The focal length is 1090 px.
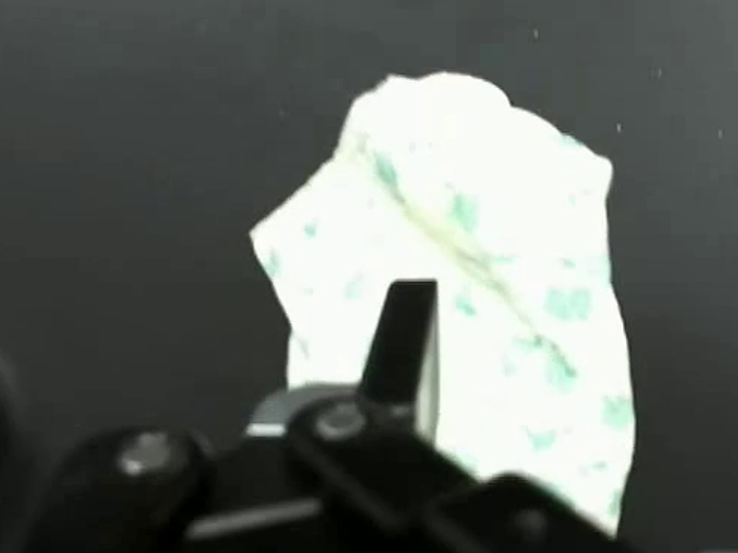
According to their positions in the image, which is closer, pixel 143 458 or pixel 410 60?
pixel 143 458

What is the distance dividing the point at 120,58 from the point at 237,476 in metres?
0.42

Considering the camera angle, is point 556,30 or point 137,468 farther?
point 556,30

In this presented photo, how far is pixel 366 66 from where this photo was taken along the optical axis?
0.49m

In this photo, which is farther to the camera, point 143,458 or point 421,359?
point 421,359

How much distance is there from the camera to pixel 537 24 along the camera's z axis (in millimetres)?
479

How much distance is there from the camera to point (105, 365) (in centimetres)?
51.7

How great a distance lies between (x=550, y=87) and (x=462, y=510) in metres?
0.41

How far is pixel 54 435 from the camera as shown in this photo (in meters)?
0.52

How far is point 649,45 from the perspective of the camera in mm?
472

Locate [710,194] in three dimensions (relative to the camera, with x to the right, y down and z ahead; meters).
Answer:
(0.152, -0.036, 0.472)

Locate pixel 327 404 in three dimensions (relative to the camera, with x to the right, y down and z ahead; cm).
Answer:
(-0.4, 1.4, 12.0)

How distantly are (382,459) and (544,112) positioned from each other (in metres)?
0.39

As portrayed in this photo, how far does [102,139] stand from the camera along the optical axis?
1.674 ft

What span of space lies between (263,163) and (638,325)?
18.3 cm

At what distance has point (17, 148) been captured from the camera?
1.694 ft

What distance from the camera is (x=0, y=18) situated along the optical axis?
513mm

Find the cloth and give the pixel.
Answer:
(482,288)
